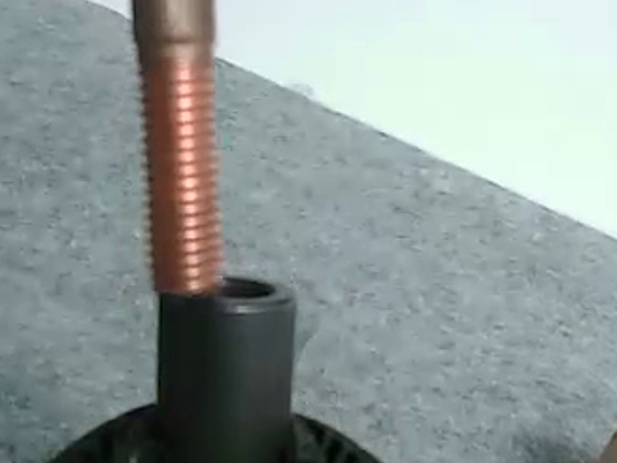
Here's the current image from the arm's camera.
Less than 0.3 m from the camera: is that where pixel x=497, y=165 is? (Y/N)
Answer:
N
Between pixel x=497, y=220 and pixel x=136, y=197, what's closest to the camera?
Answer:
pixel x=136, y=197
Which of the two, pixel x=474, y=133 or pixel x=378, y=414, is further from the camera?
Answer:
pixel x=474, y=133
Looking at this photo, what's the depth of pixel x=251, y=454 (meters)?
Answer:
roughly 0.113 m
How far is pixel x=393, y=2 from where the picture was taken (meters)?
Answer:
roughly 0.448 m
